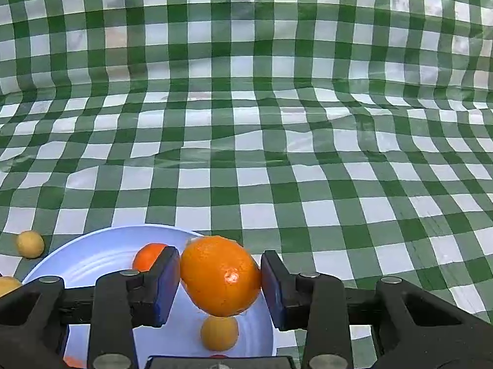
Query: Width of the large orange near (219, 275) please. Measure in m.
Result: Approximately 0.028 m.
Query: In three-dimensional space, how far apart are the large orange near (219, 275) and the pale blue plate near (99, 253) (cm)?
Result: Best guess: 19.6 cm.
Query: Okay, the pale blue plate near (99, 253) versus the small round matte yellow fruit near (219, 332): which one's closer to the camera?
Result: I'd say the small round matte yellow fruit.
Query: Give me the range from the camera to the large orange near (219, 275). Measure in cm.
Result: That's 13.1 cm.
